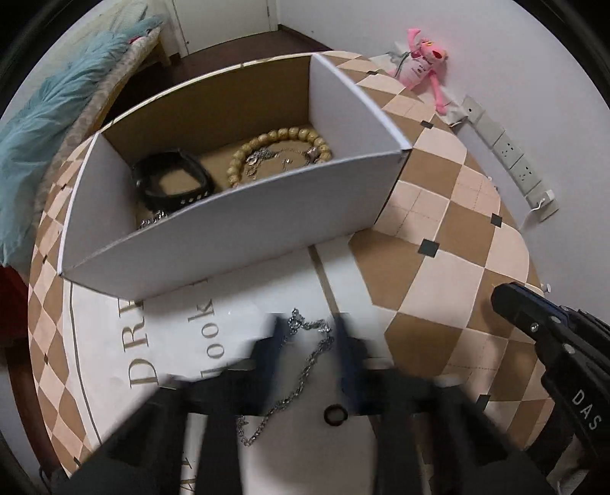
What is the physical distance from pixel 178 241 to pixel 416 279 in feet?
0.445

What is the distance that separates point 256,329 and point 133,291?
83mm

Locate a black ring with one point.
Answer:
[334,415]

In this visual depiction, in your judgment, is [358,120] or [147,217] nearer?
[358,120]

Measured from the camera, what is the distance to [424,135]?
0.604 feet

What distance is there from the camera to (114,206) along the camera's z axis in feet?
0.406

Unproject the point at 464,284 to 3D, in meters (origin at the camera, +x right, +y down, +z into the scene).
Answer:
(0.109, 0.017, 0.135)

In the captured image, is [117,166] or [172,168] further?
[172,168]

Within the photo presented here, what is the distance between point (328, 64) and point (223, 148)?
0.111 m

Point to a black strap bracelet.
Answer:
[172,181]

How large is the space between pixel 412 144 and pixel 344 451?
243mm

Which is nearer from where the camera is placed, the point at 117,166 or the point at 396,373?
the point at 396,373

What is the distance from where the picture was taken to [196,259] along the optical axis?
0.360ft

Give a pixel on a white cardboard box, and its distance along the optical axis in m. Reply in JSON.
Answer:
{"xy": [229, 225], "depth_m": 0.094}

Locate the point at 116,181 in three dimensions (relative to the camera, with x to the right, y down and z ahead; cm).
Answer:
(-14.8, -6.0, 12.9)

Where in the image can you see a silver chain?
(305, 366)

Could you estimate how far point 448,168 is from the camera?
17.0cm

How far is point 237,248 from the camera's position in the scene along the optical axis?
0.382 ft

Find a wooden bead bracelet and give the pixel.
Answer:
(280, 150)

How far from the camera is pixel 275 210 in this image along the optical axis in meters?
0.096

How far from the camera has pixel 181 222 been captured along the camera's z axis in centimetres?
7.8

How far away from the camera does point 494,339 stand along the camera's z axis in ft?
0.393
